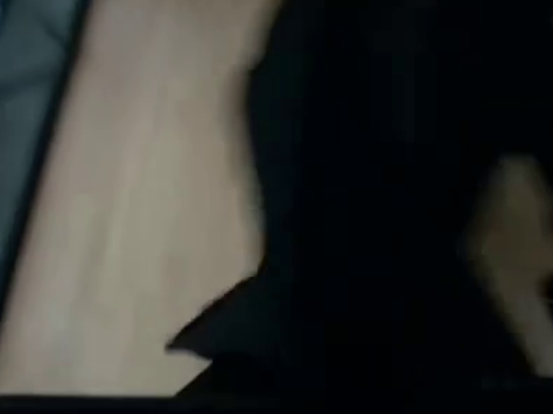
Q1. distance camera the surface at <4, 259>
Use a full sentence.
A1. The z-distance from the camera to the surface at <4, 259> is 608 mm.

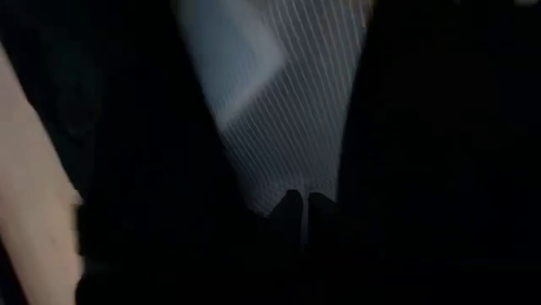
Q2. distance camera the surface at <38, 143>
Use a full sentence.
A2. The z-distance from the camera to the surface at <38, 143> is 285 mm.

